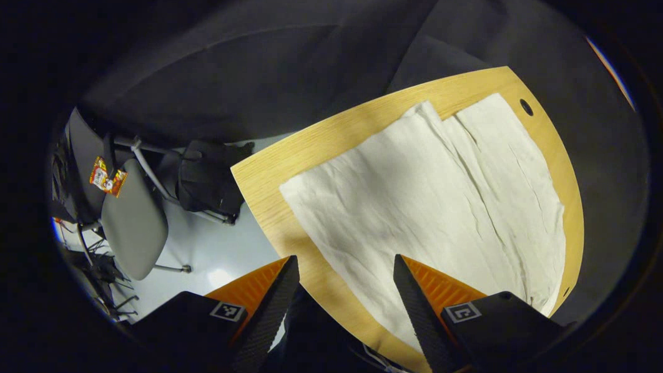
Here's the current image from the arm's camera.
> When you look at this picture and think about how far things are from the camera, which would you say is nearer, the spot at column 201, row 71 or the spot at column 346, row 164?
The spot at column 346, row 164
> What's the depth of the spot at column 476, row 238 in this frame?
Roughly 0.226 meters
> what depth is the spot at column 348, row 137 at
Roughly 0.244 meters
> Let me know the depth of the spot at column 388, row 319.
Roughly 0.205 meters
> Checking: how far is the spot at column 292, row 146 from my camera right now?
Roughly 0.238 meters
